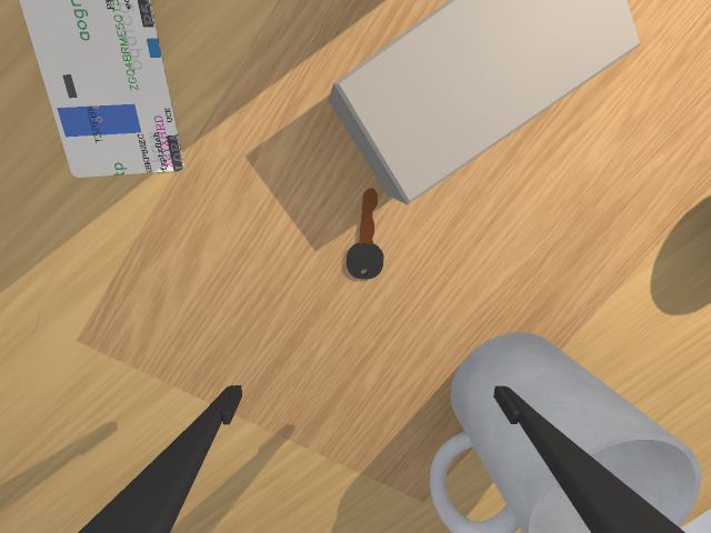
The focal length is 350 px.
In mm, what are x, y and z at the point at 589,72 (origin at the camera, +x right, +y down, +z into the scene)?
(98, -81, 146)

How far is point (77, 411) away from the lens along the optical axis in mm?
213

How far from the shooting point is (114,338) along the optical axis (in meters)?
0.202

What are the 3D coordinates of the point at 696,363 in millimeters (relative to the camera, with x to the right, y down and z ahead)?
(258, 74, 264)

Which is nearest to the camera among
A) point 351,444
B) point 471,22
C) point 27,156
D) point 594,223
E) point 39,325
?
point 471,22

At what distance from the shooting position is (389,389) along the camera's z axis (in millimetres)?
236

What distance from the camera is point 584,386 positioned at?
0.587ft

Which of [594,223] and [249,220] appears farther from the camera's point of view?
[594,223]

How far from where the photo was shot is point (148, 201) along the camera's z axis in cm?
18.3

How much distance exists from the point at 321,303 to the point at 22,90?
0.177 metres

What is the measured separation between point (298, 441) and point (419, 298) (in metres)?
0.129

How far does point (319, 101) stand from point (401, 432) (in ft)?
0.723

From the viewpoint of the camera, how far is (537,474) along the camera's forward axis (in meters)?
0.156

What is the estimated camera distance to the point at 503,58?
0.460ft

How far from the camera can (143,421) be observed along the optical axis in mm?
221

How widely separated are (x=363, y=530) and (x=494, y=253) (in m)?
0.235

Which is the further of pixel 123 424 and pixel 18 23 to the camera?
pixel 123 424
